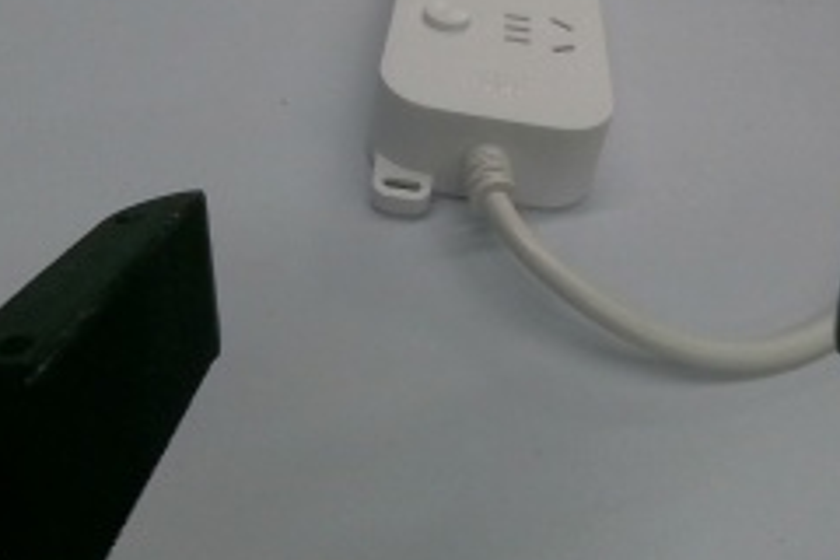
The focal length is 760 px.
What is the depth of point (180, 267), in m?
0.089
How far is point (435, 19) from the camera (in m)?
0.229
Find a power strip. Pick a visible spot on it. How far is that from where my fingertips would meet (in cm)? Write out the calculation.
Where the fingertips would meet: pixel (509, 232), depth ~ 11.4 cm
Power strip: pixel (491, 54), depth ~ 22.4 cm
Ahead = object depth - fingertip depth = 22.4 - 11.4 = 11.0 cm
Right of the fingertips ~ 0.4 cm
Down from the fingertips ~ -4.5 cm
Total distance = sqrt(ahead**2 + right**2 + down**2) = sqrt(11.0**2 + 0.4**2 + (-4.5)**2) = 11.9 cm
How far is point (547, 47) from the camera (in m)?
0.230
